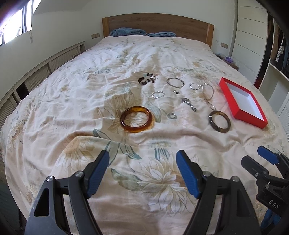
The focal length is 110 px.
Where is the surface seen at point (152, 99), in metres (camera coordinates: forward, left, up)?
(0.320, -0.028, 0.065)

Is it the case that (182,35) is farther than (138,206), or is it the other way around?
(182,35)

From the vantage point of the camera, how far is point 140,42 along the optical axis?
1002 millimetres

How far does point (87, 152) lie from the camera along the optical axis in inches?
6.72

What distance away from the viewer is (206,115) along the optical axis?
279 mm

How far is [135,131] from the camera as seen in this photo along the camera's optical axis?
0.244 meters

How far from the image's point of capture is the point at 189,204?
4.88 inches

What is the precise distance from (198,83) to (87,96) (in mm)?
406

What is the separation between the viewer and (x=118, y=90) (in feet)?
1.039

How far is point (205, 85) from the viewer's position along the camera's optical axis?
1.252 feet

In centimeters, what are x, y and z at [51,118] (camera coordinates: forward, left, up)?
(24.9, 27.4, 0.9)

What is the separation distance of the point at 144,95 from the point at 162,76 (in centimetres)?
15.2

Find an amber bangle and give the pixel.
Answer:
[136,119]

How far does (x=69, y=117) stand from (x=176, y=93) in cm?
33.5

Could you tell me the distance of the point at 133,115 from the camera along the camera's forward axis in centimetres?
27.8

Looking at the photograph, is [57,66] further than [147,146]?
Yes

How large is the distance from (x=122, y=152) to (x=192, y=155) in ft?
0.430

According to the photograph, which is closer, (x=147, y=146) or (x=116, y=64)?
(x=147, y=146)
